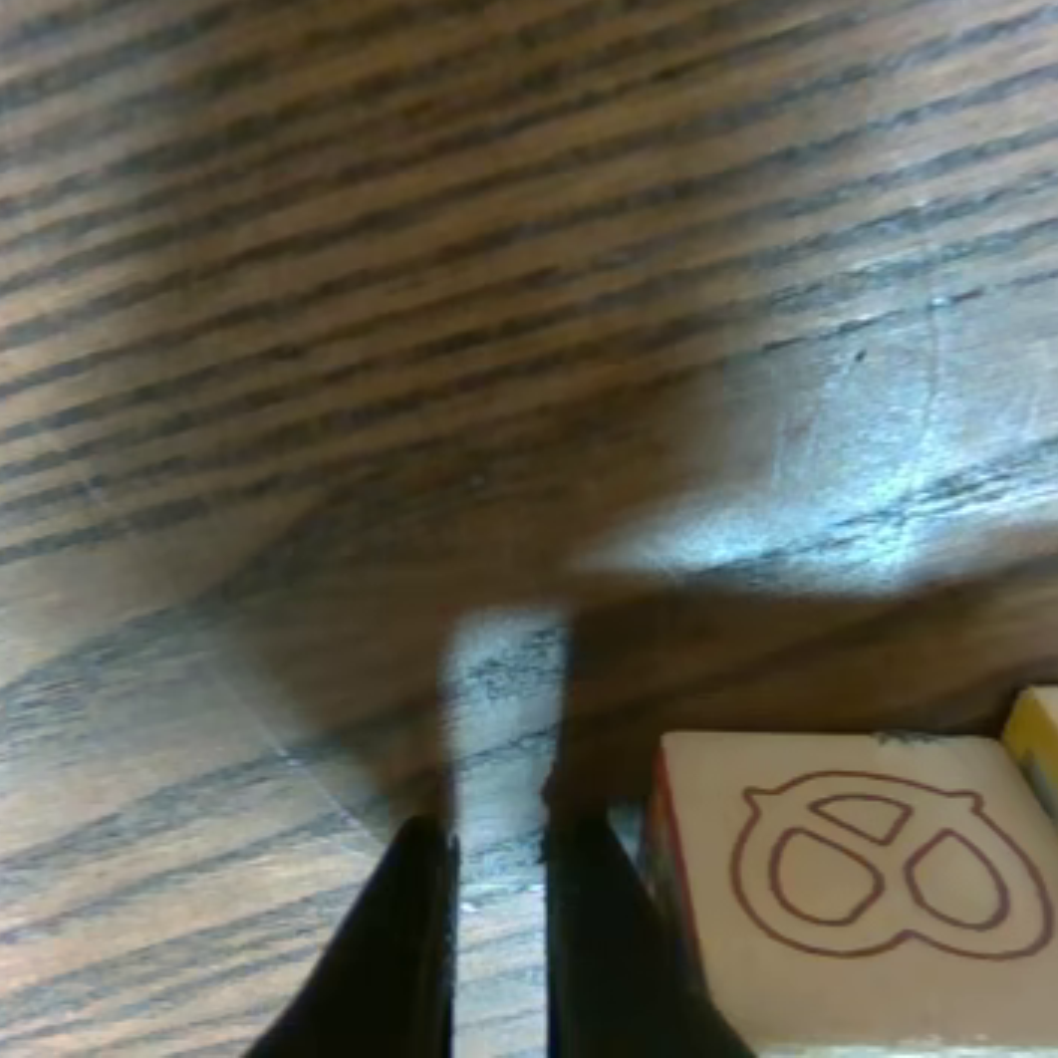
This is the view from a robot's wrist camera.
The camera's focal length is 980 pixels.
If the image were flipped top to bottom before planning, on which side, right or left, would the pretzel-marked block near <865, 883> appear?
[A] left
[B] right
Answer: B
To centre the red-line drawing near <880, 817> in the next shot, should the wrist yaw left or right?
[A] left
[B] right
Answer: B
